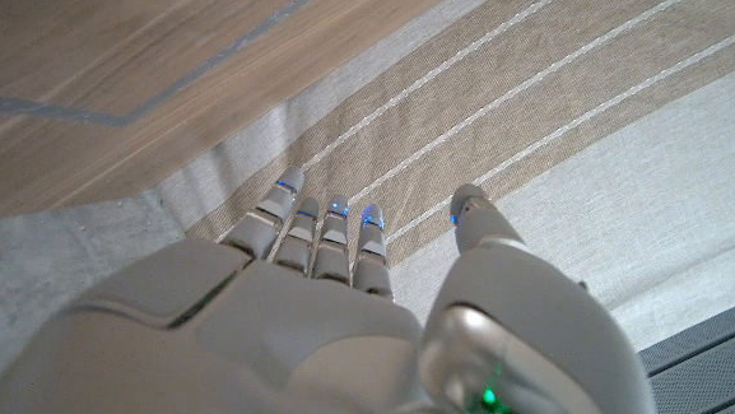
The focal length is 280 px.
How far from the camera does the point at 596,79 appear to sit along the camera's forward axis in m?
0.55

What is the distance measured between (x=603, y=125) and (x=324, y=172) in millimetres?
558

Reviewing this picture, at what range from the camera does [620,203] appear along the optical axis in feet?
1.93

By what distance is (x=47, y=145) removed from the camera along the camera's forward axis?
10.82 inches

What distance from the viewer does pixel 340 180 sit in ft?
1.91

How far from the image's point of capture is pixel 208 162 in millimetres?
577

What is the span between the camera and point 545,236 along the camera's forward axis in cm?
59.8

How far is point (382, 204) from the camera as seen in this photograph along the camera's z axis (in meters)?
0.59

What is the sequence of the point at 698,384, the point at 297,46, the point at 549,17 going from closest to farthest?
the point at 297,46
the point at 549,17
the point at 698,384

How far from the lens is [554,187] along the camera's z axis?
583 mm

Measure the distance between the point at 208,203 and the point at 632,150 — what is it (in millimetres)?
868

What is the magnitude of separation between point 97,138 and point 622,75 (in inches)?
32.96

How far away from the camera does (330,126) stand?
56.6 cm

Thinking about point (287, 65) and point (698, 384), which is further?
point (698, 384)

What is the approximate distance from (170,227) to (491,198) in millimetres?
674

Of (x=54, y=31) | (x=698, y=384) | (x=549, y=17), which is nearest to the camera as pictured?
(x=54, y=31)

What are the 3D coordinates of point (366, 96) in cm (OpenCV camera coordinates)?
(-0.3, -19.9, 55.7)

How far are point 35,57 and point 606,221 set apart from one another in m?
0.83

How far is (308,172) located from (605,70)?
1.973 ft

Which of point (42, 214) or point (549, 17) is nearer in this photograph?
point (42, 214)

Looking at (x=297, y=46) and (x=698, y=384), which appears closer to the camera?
(x=297, y=46)

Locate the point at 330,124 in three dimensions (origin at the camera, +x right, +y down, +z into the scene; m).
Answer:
(-0.074, -0.152, 0.566)

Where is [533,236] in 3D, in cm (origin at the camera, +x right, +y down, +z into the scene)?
(34.8, 5.7, 59.8)
